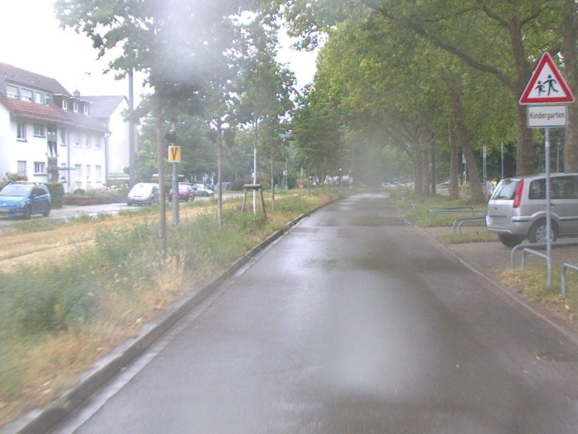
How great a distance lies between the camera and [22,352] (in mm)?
7619

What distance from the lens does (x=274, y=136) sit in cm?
3684

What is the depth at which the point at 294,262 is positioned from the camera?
17.4 metres

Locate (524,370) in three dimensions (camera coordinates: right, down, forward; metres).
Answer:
(2.01, 1.25, 7.82)

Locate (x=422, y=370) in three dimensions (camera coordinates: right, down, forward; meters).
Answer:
(1.14, 1.25, 7.88)

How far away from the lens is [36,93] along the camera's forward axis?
74.6 metres

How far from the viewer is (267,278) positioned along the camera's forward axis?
1480 centimetres

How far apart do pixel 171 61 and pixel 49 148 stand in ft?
204

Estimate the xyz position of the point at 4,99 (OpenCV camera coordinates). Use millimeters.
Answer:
(-20211, -8005, 67424)

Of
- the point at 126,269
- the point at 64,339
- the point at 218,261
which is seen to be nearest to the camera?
the point at 64,339

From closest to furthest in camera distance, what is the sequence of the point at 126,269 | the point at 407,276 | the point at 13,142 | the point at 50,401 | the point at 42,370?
the point at 50,401 → the point at 42,370 → the point at 126,269 → the point at 407,276 → the point at 13,142

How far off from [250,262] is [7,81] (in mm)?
55465

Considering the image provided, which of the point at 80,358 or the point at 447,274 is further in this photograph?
the point at 447,274

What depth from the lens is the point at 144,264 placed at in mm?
13854

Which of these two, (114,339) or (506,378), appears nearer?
(506,378)

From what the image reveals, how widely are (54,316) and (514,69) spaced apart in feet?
25.8

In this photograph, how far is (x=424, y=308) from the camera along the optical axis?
11.5 meters

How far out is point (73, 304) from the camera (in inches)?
372

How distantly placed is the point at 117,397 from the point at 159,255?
24.8ft

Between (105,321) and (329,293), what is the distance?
14.8ft

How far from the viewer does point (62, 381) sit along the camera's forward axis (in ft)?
21.5

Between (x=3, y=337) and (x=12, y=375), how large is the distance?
119cm

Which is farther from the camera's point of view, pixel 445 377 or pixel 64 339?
pixel 64 339
